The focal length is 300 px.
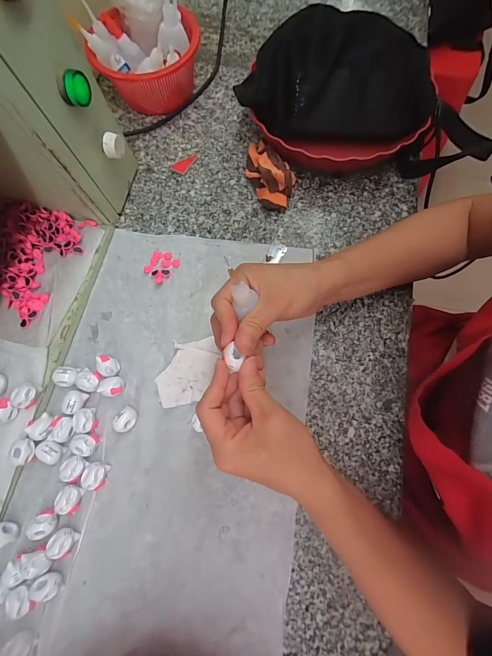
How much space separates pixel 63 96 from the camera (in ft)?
0.94

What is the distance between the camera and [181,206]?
417mm

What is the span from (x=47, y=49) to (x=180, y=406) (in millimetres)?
348

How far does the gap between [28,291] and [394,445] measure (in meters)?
0.45

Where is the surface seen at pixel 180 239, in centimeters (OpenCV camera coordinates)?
(-8.6, -11.6, 40.1)

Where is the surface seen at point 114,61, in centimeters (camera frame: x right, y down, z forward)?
(-17.6, -35.8, 40.8)

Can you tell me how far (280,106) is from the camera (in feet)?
1.26

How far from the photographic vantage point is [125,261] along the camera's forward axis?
39.7 cm

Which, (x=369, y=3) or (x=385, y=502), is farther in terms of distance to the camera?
(x=369, y=3)

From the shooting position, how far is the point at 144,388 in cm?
35.1

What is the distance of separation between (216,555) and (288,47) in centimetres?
56.8

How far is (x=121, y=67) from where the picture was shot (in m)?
0.42

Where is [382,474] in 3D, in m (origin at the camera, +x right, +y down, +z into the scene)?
(0.143, 0.153, 0.314)

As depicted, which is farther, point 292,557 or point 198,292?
point 198,292

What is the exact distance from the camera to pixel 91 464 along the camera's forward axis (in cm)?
32.3

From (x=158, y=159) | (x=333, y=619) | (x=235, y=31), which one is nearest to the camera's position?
(x=333, y=619)

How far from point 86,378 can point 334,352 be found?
28.0cm

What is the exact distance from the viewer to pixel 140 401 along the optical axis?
346 millimetres

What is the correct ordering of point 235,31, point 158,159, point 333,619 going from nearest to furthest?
1. point 333,619
2. point 158,159
3. point 235,31

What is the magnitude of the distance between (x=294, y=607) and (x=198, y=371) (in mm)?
245

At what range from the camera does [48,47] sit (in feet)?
0.86

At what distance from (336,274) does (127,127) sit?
1.336 ft

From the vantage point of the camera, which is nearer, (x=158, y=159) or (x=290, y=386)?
(x=290, y=386)
